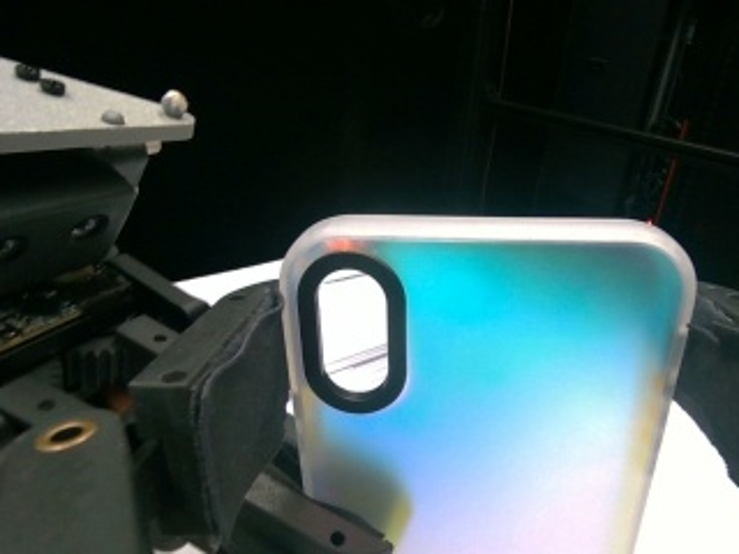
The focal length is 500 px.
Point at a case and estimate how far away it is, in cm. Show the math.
Position in the image: (486, 455)
Endpoints: (292, 385), (673, 385)
Apparent size = 673 - 292 = 381 px
Physical size ≈ 6.9 cm
Depth = focal length × physical size / apparent size = 500 × 6.9 / 381 = 9.1 cm
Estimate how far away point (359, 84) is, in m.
1.089
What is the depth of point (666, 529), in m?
0.285
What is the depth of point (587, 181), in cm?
152.8
